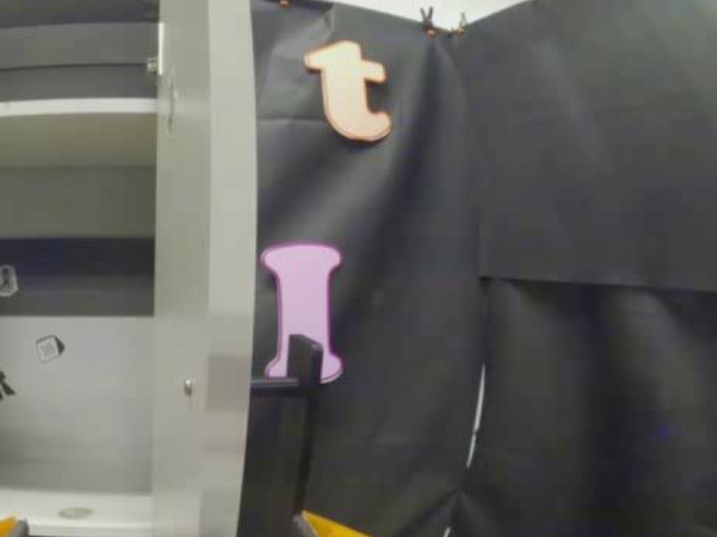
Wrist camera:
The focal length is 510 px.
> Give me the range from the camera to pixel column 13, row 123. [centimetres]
Approximately 37.7 cm.
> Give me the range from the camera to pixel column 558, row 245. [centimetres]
Approximately 99.8 cm.
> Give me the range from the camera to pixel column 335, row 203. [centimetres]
Approximately 105.8 cm.
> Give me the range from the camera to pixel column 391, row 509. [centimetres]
Approximately 113.5 cm.
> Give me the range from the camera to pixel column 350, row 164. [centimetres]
Approximately 108.2 cm.
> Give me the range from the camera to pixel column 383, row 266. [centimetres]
Approximately 109.7 cm.
